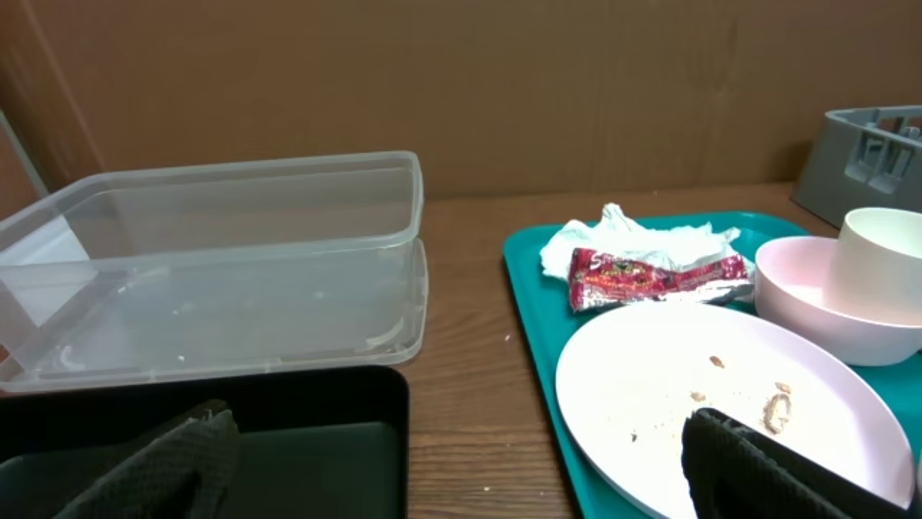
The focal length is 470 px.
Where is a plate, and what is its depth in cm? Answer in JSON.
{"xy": [660, 359], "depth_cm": 32.8}
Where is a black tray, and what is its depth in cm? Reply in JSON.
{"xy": [321, 418], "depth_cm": 30.0}
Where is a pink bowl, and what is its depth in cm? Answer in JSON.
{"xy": [869, 343], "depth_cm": 29.7}
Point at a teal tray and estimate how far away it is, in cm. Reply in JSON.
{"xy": [549, 322], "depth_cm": 38.1}
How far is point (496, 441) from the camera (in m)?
0.288
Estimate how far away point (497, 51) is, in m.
0.521
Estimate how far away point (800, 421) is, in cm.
27.8
